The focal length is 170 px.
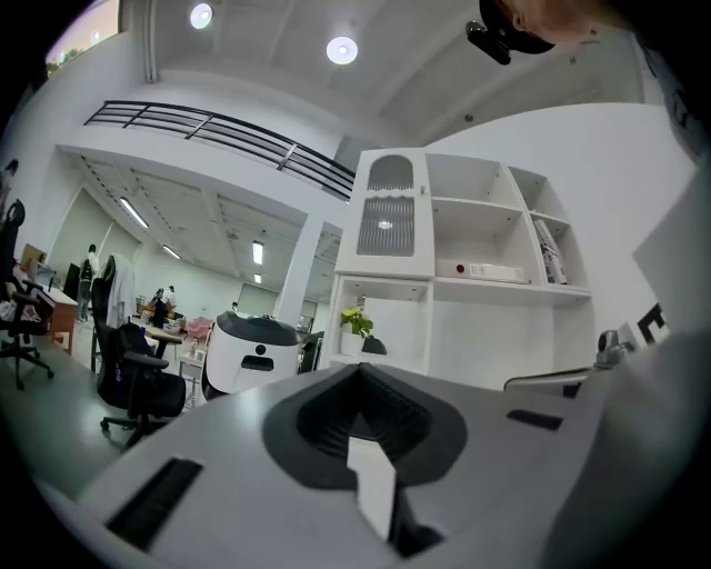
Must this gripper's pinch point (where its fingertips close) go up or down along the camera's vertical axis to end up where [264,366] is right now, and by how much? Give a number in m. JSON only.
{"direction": "down", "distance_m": 0.376}

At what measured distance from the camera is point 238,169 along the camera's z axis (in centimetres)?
151.0

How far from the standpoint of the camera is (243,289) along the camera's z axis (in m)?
5.163

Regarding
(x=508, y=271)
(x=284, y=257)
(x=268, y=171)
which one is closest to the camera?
(x=508, y=271)

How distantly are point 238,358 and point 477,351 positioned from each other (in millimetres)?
1357

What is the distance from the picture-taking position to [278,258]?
3712 mm

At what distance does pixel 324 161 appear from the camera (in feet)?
7.969

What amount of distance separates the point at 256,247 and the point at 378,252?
3.017m

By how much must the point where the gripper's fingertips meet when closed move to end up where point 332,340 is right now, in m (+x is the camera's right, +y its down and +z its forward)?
(-0.080, 0.112, 0.363)

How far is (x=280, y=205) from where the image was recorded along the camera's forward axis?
1.840 metres

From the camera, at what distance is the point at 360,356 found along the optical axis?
513 mm

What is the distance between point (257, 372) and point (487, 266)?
108.4 cm

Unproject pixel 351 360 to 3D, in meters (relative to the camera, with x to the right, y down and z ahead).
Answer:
(-0.017, 0.220, 0.457)

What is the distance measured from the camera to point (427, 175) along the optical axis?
1.895 feet

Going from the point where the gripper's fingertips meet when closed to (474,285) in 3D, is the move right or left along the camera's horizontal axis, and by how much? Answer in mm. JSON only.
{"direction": "right", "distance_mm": 338}

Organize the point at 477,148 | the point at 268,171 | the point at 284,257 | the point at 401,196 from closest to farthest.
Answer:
the point at 401,196 < the point at 477,148 < the point at 268,171 < the point at 284,257

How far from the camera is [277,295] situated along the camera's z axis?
5.763 metres

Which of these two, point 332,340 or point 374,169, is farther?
point 374,169

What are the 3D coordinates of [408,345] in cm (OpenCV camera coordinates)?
(41.9, 50.4, 131.0)

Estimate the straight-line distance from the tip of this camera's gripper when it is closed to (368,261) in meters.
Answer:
0.414

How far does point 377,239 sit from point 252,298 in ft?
19.923

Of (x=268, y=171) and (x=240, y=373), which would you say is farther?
(x=268, y=171)

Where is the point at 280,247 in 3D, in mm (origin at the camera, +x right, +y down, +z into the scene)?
(-1573, -755, 3221)

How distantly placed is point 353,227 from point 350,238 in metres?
0.047

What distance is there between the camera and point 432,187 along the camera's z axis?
799 mm

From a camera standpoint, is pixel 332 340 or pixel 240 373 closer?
pixel 332 340

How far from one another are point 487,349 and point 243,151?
3399mm
